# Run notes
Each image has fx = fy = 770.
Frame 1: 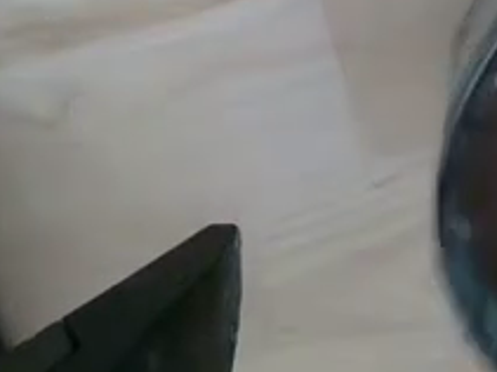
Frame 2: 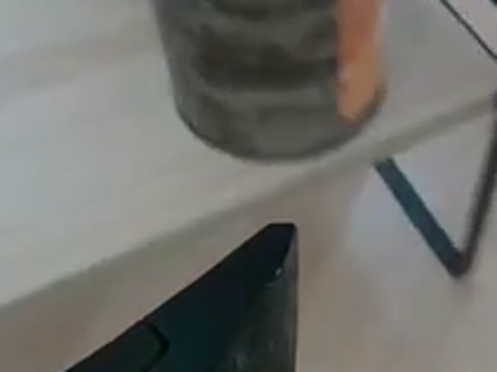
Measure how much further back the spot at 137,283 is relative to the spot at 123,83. Approximately 118 mm.
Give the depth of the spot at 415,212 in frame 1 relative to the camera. Approximately 194 mm.
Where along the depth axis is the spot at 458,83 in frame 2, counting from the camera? Approximately 269 mm.
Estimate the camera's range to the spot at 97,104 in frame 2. Approximately 279 mm.
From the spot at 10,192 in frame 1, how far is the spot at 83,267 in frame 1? Approximately 30 mm.
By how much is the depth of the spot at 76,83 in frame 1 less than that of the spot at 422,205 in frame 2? 200 mm.
